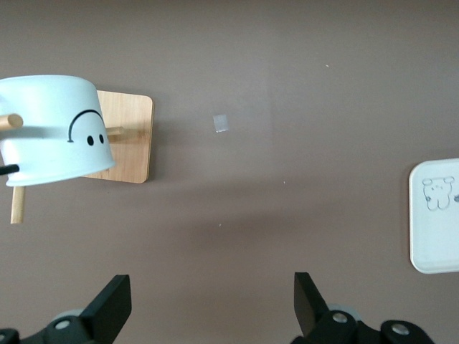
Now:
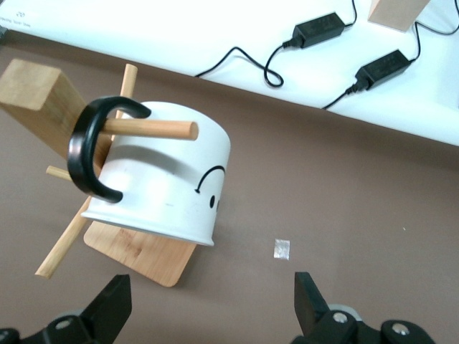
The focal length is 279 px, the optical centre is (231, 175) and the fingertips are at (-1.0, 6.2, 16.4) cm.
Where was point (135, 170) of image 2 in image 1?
[15, 145]
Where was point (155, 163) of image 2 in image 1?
[26, 135]
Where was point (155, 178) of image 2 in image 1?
[32, 145]
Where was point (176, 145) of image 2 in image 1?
[33, 116]
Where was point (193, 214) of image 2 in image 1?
[77, 157]
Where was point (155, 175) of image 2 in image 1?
[31, 143]
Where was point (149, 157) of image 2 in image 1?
[19, 133]
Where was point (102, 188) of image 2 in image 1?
[0, 170]
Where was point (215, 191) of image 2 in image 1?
[90, 131]
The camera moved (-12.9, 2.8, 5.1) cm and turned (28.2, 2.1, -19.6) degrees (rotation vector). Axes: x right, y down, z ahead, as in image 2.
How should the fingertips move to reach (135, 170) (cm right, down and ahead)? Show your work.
Match in image 1: (15, 145)
Lens distortion: small
Without the rotation = (15, 145) rotated by (-28.2, -2.1, 19.6) degrees = (-3, 207)
Parallax in x = -3 - 135 = -138 px
Pixels from centre = -3 - 231 = -234 px
Depth = (focal length * move right - pixels from centre * move ahead) / parallax = (279 * (-12.9) - (-234) * 5.1) / (-138) = (-3599.1 - (-1193.4)) / (-138) = -2405.7 / (-138) = 17.4 cm
Right of the camera = (x - centre x) * depth / focal length = (135 - 231) * 17.4 / 279 = -6.0 cm
Down from the camera = (y - centre y) * depth / focal length = (170 - 175) * 17.4 / 279 = -0.3 cm
From the fingertips = (right, down, depth) - fingertips = (-6.0, -0.3, 17.4) - (-1.0, 6.2, 16.4) = (-5.0, -6.5, 1.0) cm
If I closed now, would that point be between the fingertips? no
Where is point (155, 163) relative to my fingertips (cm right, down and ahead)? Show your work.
Match in image 1: (26, 135)
Lens distortion: small
Without the rotation = (26, 135) rotated by (-28.2, -2.1, 19.6) degrees = (14, 202)
Parallax in x = 14 - 155 = -141 px
Pixels from centre = 14 - 231 = -217 px
Depth = (focal length * move right - pixels from centre * move ahead) / parallax = (279 * (-12.9) - (-217) * 5.1) / (-141) = (-3599.1 - (-1106.7)) / (-141) = -2492.4 / (-141) = 17.7 cm
Right of the camera = (x - centre x) * depth / focal length = (155 - 231) * 17.7 / 279 = -4.8 cm
Down from the camera = (y - centre y) * depth / focal length = (163 - 175) * 17.7 / 279 = -0.8 cm
From the fingertips = (right, down, depth) - fingertips = (-4.8, -0.8, 17.7) - (-1.0, 6.2, 16.4) = (-3.8, -7.0, 1.3) cm
If I closed now, would that point be between the fingertips? no
